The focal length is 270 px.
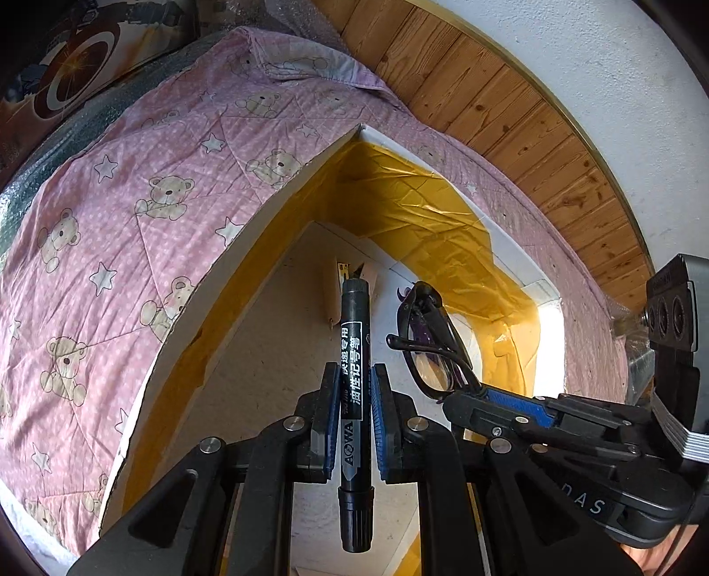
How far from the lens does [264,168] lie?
25.9 centimetres

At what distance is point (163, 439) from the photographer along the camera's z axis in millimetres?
119

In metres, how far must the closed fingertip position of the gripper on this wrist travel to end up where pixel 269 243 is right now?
0.089

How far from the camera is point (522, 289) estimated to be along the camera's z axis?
21.2 cm

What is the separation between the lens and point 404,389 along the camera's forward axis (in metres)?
0.235

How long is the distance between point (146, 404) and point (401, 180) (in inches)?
7.81

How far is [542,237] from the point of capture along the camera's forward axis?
19.22 inches

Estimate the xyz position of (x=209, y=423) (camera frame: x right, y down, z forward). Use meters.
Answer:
(-0.106, 0.090, 0.165)

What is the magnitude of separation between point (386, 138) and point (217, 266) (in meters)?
0.136

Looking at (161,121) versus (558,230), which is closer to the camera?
(161,121)

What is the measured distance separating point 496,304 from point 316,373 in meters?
0.181

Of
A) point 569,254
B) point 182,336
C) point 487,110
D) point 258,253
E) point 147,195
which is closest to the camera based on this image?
point 182,336

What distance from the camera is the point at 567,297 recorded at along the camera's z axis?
45.9 cm

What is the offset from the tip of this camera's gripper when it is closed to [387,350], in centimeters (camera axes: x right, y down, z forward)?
(3.1, 1.1, 11.1)

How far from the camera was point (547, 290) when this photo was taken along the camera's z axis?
0.645ft

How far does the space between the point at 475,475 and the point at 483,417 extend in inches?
2.60

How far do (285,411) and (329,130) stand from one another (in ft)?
1.116

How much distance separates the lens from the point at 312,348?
0.707 feet

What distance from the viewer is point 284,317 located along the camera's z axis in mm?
215

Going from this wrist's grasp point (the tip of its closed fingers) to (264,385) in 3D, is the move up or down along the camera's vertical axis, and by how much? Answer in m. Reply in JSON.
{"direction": "down", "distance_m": 0.030}

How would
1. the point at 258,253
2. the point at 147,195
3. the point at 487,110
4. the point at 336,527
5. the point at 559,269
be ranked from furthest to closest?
1. the point at 559,269
2. the point at 487,110
3. the point at 147,195
4. the point at 336,527
5. the point at 258,253

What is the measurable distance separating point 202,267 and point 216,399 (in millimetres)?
107

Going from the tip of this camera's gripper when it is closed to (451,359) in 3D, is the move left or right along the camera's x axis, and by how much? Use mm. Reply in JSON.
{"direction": "right", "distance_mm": 56}

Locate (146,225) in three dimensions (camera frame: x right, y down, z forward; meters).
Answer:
(-0.189, -0.068, 0.187)

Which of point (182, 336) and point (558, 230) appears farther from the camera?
point (558, 230)

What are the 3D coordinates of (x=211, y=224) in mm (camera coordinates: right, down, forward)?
(-129, -68, 215)
